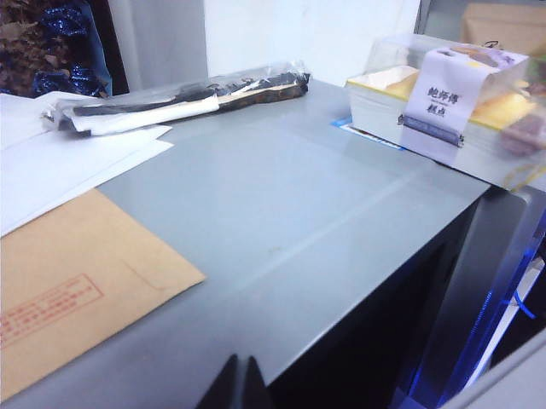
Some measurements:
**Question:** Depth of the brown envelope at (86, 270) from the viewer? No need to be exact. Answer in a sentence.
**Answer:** From where the picture was taken, the brown envelope at (86, 270) is about 154 millimeters away.

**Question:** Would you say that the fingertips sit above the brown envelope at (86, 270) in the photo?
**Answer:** No.

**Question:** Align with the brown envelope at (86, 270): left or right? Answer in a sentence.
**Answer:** Relative to the gripper, the brown envelope at (86, 270) is on the left.

